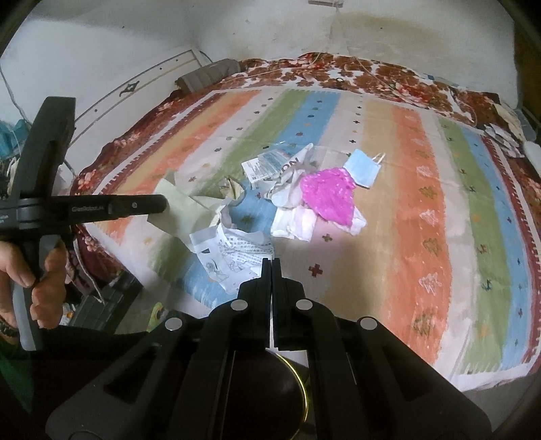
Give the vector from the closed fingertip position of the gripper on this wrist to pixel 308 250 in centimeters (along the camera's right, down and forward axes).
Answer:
(6.0, 1.9, 18.5)

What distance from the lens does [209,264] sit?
158 millimetres

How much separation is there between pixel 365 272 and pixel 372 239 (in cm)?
6.1

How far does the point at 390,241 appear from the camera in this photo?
0.299 metres

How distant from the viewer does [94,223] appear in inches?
18.18

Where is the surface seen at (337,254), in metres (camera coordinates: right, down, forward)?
(0.106, 0.060, 0.301)

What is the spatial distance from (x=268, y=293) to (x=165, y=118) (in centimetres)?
99.8

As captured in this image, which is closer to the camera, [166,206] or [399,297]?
[166,206]

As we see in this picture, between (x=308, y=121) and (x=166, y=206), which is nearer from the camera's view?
(x=166, y=206)

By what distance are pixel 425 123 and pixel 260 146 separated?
571 mm

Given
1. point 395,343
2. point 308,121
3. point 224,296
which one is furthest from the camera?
point 308,121

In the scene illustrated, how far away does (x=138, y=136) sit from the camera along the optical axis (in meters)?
0.752

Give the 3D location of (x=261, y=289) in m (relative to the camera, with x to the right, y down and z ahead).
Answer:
(-0.003, 0.034, 0.089)

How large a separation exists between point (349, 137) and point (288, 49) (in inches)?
35.36

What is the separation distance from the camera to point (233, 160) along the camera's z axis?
1.630 feet

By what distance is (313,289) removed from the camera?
273 millimetres

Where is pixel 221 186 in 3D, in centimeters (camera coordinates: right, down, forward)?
(-10.2, -6.0, 44.3)

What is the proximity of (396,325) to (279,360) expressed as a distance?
7.24 inches

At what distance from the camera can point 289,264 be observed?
0.997 feet

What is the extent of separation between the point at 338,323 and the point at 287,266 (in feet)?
0.772

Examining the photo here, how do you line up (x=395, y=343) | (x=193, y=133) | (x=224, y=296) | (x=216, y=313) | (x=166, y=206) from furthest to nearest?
(x=193, y=133) > (x=224, y=296) > (x=166, y=206) > (x=216, y=313) > (x=395, y=343)

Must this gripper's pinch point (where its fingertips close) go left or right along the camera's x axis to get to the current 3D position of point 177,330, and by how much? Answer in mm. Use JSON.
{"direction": "left", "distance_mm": 34}

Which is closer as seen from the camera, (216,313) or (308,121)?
(216,313)

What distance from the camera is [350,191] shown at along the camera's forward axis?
300mm

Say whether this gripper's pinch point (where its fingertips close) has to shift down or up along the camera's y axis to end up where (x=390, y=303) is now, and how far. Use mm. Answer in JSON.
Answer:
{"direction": "down", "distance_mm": 90}

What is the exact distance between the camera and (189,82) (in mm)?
973

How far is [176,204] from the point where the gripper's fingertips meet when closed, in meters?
0.133
